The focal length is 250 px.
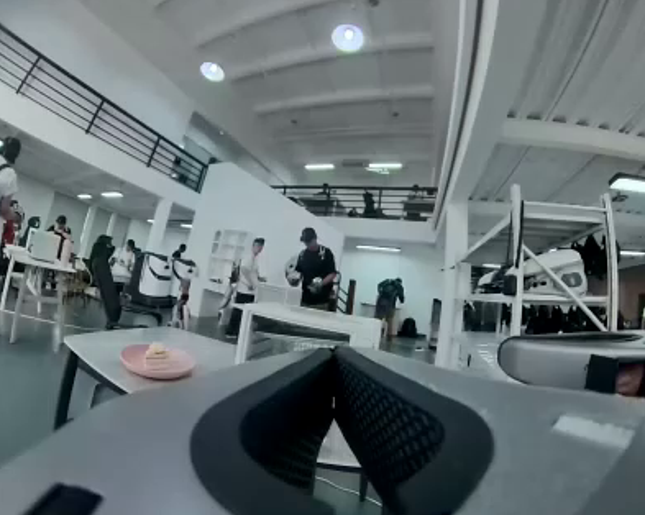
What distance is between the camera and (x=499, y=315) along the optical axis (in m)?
2.567

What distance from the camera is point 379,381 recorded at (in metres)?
0.082

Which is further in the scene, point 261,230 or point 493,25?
point 261,230

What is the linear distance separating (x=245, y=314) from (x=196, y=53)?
6429 millimetres

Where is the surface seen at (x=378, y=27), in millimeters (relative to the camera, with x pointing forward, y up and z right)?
(3182, 4007, 952)

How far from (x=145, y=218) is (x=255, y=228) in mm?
2851

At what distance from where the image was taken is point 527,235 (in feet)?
4.384

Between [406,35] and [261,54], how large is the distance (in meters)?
2.994

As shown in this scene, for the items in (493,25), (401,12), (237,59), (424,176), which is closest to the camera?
(493,25)

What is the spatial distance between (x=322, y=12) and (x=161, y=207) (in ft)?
16.211

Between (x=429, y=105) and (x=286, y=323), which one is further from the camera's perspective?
(x=429, y=105)

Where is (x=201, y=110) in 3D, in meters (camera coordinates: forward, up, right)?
(4.910, 3.366, -2.911)

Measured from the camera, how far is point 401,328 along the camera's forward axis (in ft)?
18.877

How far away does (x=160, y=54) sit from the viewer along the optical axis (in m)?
3.592

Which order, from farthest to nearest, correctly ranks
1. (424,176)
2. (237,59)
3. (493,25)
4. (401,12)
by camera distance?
(424,176), (237,59), (401,12), (493,25)

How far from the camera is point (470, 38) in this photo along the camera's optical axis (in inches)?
40.49

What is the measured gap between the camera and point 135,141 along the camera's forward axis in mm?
3906

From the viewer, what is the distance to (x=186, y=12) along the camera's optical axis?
3083 millimetres

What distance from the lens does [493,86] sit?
1.090 meters

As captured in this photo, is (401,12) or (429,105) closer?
(401,12)

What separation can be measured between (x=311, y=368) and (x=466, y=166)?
2567mm

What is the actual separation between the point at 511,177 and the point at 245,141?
6154 millimetres

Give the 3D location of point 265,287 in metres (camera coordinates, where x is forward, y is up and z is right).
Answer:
(2.561, -0.319, -0.592)
